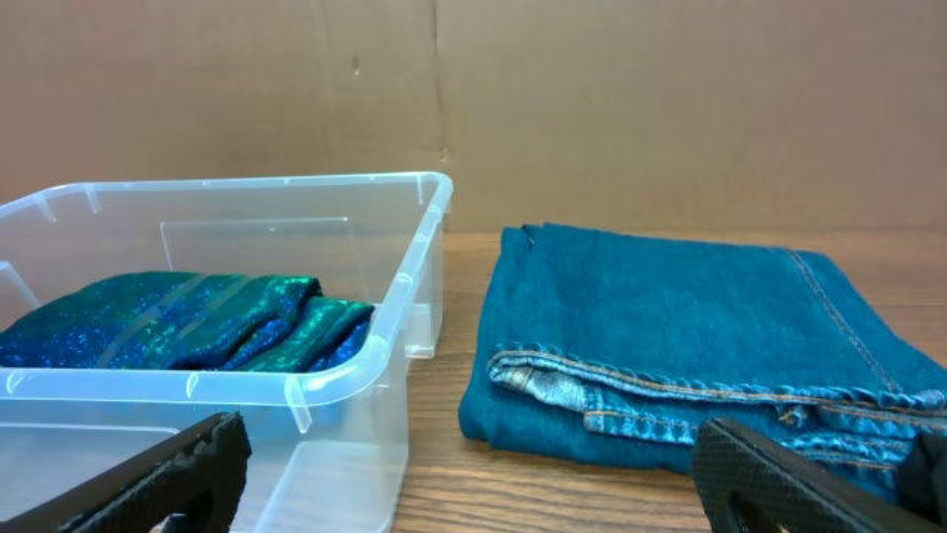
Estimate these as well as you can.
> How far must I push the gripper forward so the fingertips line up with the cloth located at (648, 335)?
Roughly 22 cm
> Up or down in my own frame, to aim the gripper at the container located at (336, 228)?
Down
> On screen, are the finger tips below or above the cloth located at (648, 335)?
Below
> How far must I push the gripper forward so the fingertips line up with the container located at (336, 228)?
Roughly 35 cm
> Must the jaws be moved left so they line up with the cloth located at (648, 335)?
Nope
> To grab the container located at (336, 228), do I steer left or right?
Left
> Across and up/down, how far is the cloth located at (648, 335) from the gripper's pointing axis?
Right by 13 cm; down by 12 cm
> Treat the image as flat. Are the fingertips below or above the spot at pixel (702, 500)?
Above
